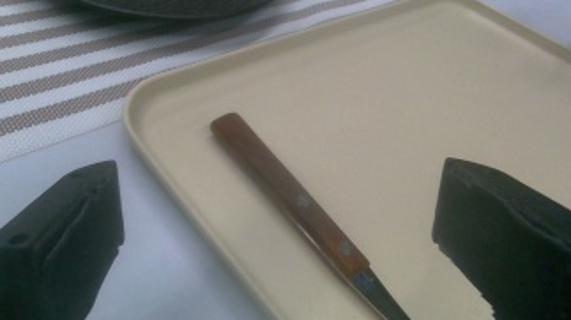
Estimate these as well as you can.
- the handle - width: 0.6 inches.
- the handle max extent: 3.9 inches.
- sensor-to-tray distance: 10.9 inches.
- Euclidean the handle at column 241, row 142–the tray at column 421, row 82: 6.5 inches.
- camera depth of the handle: 7.5 inches.
